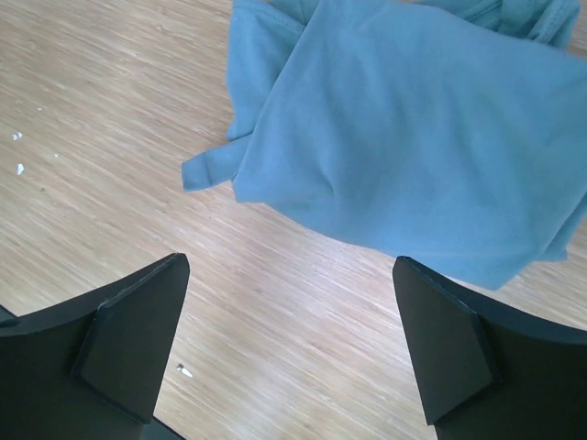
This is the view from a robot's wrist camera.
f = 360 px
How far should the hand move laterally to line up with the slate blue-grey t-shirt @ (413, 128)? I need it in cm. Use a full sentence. Centering the tool tip on the slate blue-grey t-shirt @ (413, 128) calls for a sideways translation of 9.3 cm to the right.
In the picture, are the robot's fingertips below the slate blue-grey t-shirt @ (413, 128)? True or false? True.
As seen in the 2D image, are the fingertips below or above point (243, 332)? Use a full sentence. In the 2D image, the fingertips are above point (243, 332).
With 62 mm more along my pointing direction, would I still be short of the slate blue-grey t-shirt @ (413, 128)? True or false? True
